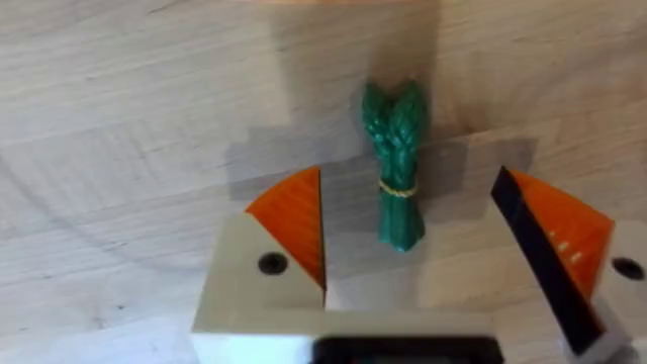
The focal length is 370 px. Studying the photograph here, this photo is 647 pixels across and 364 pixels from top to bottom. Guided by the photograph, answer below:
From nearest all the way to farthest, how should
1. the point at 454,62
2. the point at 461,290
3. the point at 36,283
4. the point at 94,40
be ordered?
1. the point at 94,40
2. the point at 454,62
3. the point at 36,283
4. the point at 461,290

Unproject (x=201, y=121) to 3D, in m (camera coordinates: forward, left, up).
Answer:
(0.193, 0.062, 0.033)

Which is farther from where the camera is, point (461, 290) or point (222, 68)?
point (461, 290)

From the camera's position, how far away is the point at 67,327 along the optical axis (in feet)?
0.764

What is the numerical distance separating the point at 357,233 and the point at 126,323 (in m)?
0.159

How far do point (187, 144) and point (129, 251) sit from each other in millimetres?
76

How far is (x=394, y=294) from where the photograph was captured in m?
0.254

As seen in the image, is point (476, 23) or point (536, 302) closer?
point (476, 23)

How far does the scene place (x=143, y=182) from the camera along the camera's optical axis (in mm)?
201

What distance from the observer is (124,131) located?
19.0 cm

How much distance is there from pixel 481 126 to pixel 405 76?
0.056 m

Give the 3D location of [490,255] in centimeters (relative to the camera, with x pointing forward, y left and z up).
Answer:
(25.0, -11.6, -4.7)

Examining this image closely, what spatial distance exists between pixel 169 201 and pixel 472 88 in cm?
18.1

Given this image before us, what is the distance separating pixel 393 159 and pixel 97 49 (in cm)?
15.3

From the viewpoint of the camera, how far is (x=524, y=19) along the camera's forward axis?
19.4 centimetres

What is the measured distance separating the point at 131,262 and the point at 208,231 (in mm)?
50

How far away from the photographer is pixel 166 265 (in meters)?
0.223

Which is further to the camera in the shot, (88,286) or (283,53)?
(88,286)

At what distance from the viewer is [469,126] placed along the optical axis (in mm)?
212

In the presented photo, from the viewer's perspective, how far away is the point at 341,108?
0.198 metres

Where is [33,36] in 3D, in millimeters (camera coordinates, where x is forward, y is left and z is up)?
(170, 132, 69)

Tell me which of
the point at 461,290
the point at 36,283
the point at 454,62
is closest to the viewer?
the point at 454,62

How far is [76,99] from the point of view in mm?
181
